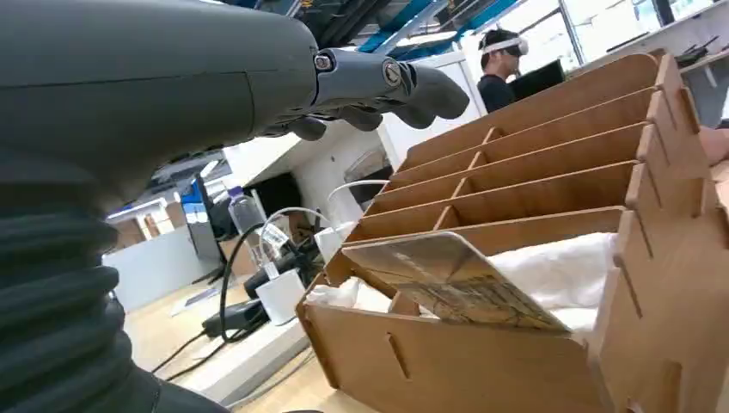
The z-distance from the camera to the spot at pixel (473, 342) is 135 millimetres.
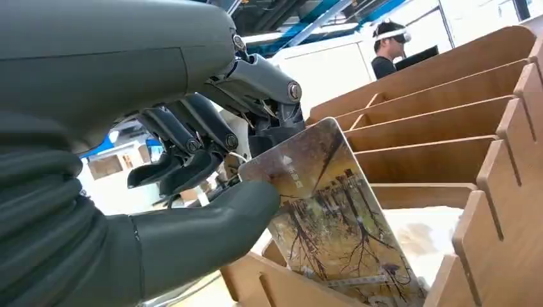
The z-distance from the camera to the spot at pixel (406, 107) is 202 millimetres.
